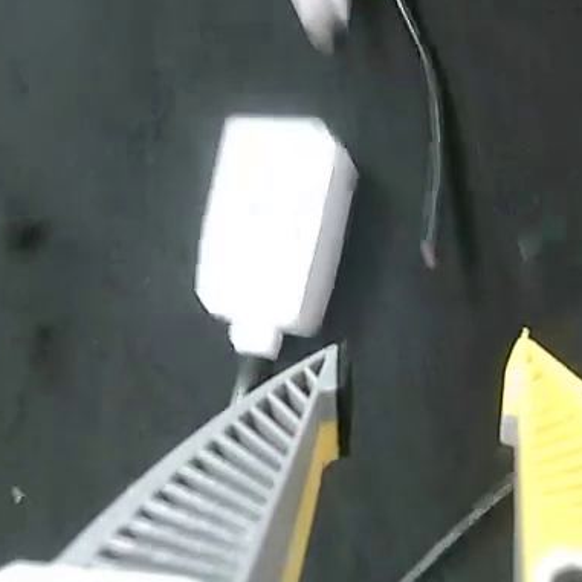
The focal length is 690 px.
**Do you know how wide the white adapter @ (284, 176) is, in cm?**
3.6 cm

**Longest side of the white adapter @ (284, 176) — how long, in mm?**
61 mm

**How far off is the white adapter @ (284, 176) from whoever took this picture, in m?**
0.172 m

